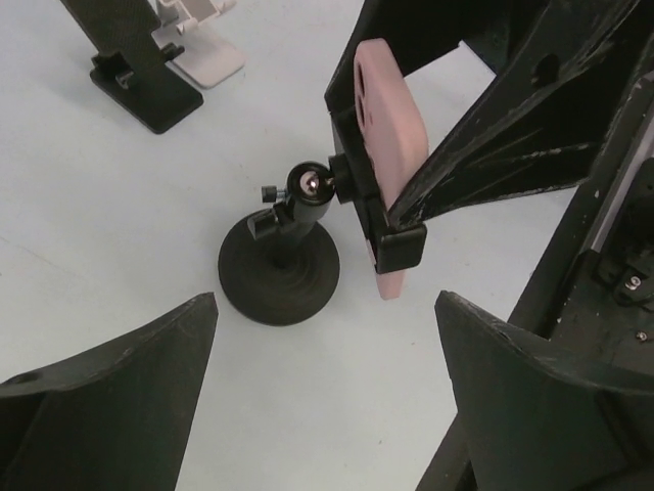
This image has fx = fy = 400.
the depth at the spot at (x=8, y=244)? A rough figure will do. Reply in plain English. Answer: Somewhere near 36 cm.
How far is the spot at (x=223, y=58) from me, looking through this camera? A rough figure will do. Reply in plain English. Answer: 47 cm or so.
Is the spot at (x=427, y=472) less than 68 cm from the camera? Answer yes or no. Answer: Yes
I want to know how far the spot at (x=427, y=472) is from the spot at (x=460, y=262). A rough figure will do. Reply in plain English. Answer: approx 20 cm
